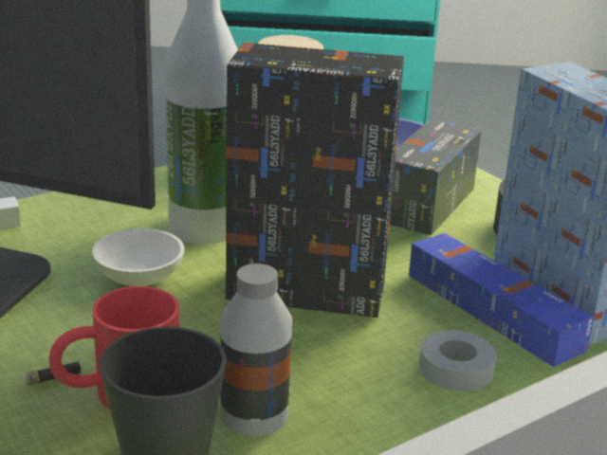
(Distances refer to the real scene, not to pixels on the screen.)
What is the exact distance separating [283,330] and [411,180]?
37.3cm

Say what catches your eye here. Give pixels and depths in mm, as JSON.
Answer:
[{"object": "battery", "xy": [47, 375], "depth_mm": 839}, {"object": "box", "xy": [312, 172], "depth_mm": 894}]

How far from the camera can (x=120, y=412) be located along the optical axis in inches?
27.77

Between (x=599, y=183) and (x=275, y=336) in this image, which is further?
(x=599, y=183)

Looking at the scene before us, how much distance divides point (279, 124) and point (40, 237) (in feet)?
1.078

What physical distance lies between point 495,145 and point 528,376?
275.4 centimetres

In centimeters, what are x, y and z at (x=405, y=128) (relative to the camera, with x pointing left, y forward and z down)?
(-13.1, 131.7, -12.7)

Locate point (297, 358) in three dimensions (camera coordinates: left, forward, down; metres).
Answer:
(0.005, 0.887, 0.114)

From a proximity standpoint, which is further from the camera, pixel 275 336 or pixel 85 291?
pixel 85 291

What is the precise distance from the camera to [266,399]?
779 millimetres

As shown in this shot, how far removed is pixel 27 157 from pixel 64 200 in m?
0.293

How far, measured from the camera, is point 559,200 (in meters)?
0.923

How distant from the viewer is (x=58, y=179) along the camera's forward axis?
85.4cm

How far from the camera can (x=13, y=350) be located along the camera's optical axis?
0.882 metres

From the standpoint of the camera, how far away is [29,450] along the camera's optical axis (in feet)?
2.515

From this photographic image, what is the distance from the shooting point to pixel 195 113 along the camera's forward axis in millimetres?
999

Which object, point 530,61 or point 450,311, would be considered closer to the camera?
point 450,311

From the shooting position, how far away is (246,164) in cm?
90.1
